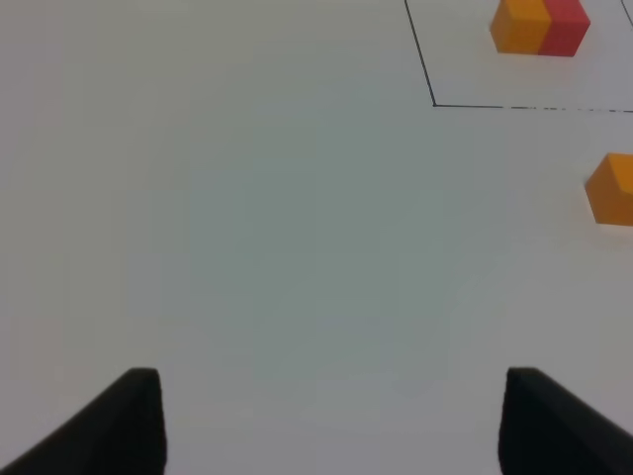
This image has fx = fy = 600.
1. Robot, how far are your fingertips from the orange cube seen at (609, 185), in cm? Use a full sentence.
From the fingertips, the distance to the orange cube seen at (609, 185) comes to 40.4 cm.
